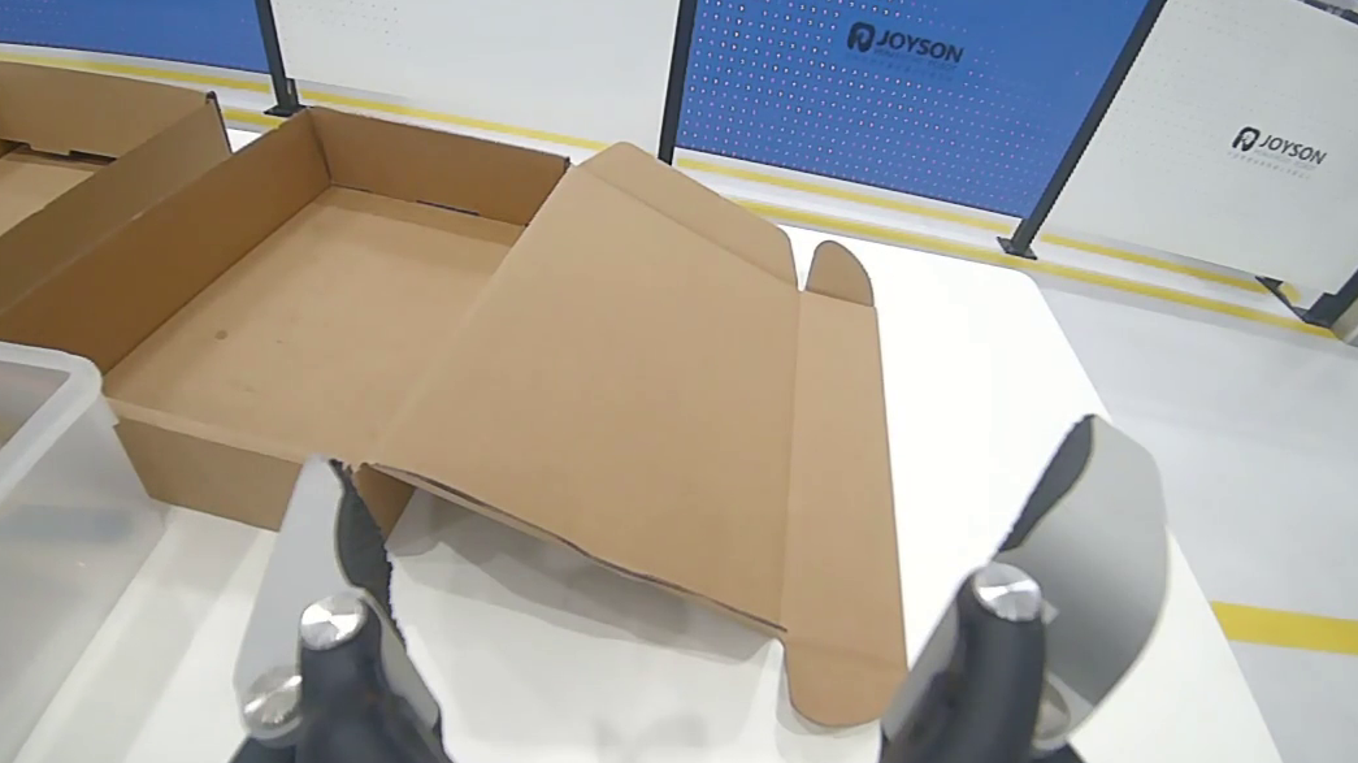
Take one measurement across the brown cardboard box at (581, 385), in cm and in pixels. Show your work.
Real span ≈ 48.1 cm
Opposite edges: (118, 227), (890, 491)
Span in pixels = √((890 − 118)² + (491 − 227)²) = 816 px
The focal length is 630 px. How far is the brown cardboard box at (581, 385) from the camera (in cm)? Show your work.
Depth = focal length × real span / span in pixels = 630 × 48.1 / 816 = 37.1 cm
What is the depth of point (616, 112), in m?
2.340
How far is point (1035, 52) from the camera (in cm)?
202.9
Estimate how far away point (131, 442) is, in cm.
26.5
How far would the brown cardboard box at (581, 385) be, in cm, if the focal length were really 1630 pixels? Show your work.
Depth = focal length × real span / span in pixels = 1630 × 48.1 / 816 = 96.1 cm
